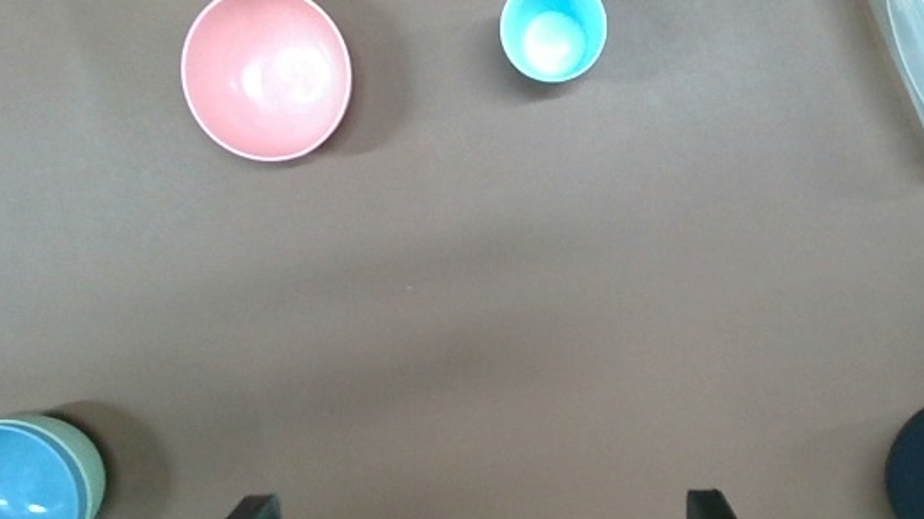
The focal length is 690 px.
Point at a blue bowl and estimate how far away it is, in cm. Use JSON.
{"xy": [554, 18], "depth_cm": 56.3}
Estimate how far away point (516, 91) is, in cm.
57.8
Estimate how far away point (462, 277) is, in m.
0.604
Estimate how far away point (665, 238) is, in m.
0.592
